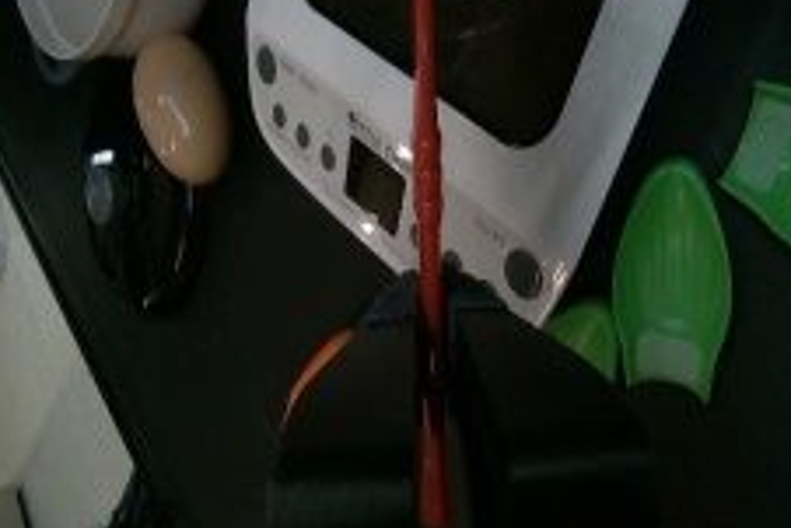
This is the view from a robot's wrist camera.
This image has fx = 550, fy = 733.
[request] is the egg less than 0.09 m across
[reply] yes
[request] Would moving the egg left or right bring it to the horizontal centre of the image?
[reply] right
